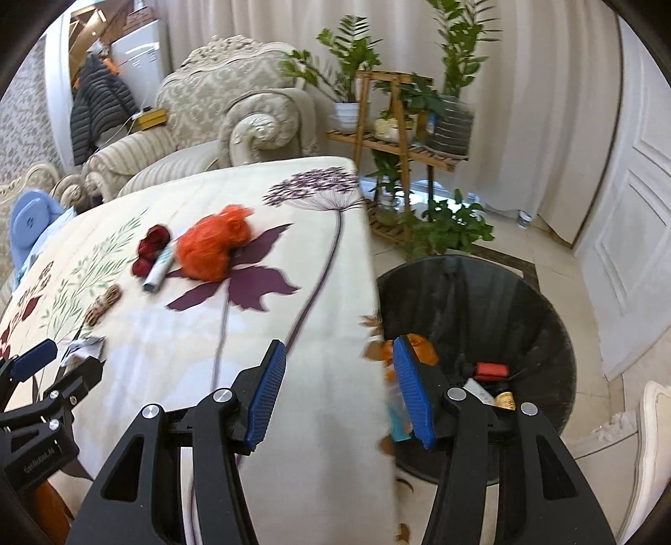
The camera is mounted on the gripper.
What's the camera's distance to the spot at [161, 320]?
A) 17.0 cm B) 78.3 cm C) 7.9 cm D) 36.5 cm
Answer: A)
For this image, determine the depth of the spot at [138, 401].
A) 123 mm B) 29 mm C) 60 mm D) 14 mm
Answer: A)
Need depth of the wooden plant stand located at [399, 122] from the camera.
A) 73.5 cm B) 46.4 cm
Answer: A)
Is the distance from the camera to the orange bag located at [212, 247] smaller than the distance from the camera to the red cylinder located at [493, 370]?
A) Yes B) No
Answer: A)
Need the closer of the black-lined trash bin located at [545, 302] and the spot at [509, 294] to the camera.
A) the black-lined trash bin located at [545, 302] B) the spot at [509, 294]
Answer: A)
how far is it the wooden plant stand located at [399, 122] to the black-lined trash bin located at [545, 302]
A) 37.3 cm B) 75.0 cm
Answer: B)
